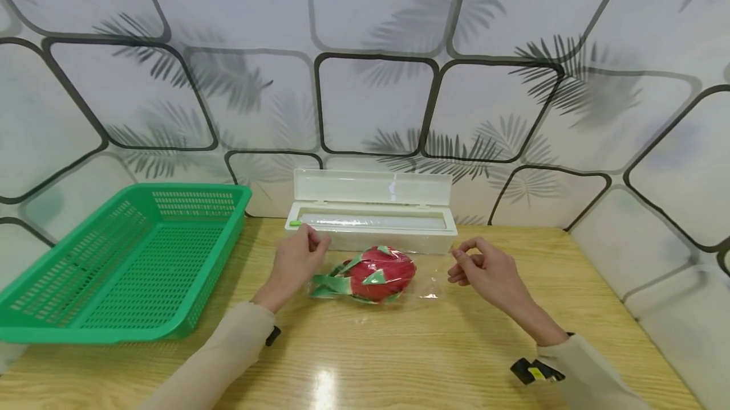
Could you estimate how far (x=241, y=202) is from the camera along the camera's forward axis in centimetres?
54.3

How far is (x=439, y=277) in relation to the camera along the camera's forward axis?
1.747 ft

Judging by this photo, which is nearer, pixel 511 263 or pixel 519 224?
pixel 511 263

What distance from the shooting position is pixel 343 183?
0.59 meters

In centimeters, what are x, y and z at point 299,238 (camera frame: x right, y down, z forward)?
(-10.6, 6.2, 45.3)

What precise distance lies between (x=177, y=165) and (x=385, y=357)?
55.3 centimetres

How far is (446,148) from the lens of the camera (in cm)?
53.5

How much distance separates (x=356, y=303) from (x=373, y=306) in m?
0.03

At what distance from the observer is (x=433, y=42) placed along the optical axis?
39.8 cm

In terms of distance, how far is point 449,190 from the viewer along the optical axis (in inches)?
22.94

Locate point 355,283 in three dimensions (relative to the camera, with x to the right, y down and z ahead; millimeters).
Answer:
(-14, 144, 447)

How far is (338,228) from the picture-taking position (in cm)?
53.2

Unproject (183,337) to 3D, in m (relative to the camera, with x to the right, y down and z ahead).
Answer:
(-0.281, 0.229, 0.425)

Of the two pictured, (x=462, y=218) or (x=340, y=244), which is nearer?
(x=340, y=244)

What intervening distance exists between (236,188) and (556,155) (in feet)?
2.12

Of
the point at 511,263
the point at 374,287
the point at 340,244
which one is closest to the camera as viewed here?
the point at 511,263

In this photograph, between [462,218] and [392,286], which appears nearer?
[392,286]

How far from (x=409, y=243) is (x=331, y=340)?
0.24 meters

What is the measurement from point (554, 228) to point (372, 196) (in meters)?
0.45

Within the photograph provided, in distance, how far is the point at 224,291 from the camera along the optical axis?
0.50m

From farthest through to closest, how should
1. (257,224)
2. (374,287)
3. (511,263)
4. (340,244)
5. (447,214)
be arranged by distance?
(257,224) > (447,214) > (340,244) > (374,287) > (511,263)

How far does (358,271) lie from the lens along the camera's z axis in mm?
444

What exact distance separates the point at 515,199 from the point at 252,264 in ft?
1.91
